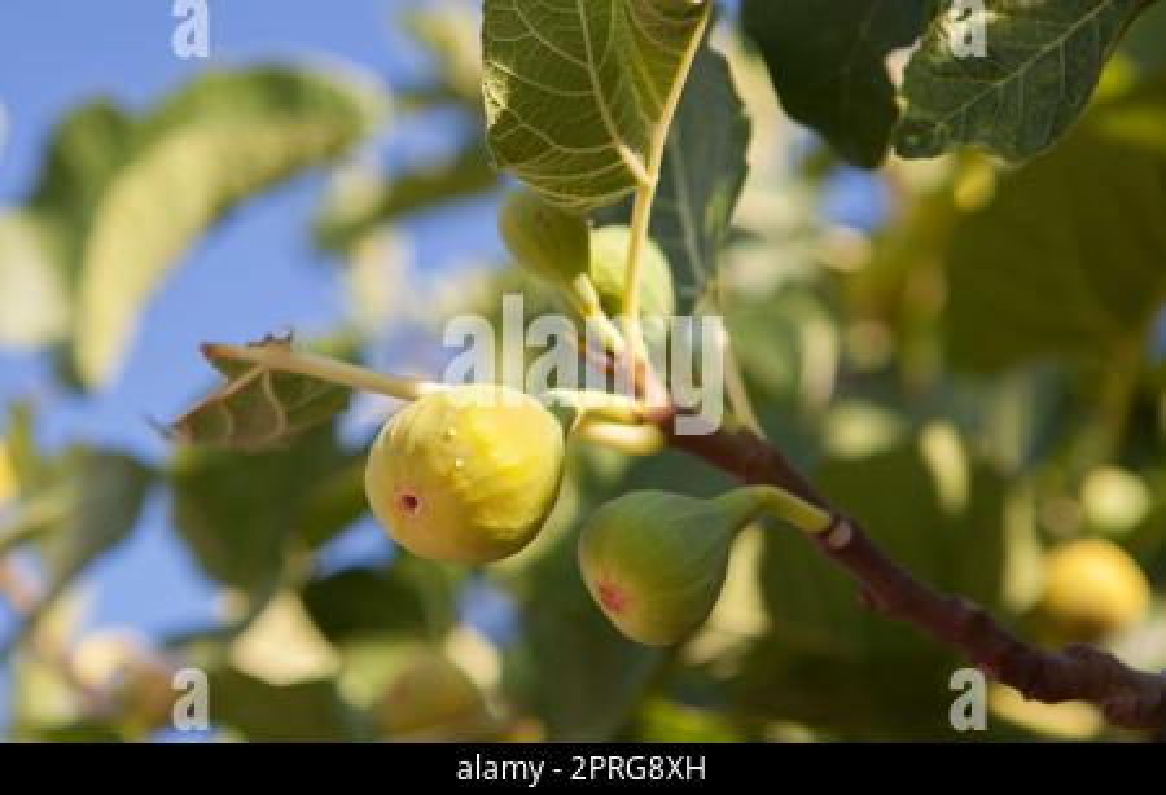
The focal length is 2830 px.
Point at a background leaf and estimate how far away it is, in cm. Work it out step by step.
Position in the image: (198, 185)
Edge pixels: (73, 330), (312, 73)
Span in pixels = sqrt((312 - 73)**2 + (330 - 73)**2) = 351 px
True span ~ 12.5 cm
Distance from the camera = focal length * true span / span in pixels = 2830 * 12.5 / 351 = 100.8 cm
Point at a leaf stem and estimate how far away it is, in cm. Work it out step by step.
Position in the image: (322, 369)
Edge pixels: (205, 345), (441, 389)
Span in pixels = sqrt((441 - 205)**2 + (389 - 345)**2) = 240 px
True span ~ 4.8 cm
Distance from the camera = focal length * true span / span in pixels = 2830 * 4.8 / 240 = 56.6 cm
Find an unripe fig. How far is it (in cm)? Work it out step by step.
Position in the image: (467, 472)
Edge pixels: (371, 506), (563, 438)
Span in pixels = sqrt((563 - 371)**2 + (506 - 438)**2) = 204 px
True span ~ 3.8 cm
Distance from the camera = focal length * true span / span in pixels = 2830 * 3.8 / 204 = 52.7 cm
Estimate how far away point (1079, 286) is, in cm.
99.6
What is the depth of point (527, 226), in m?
0.591
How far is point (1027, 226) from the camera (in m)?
0.967
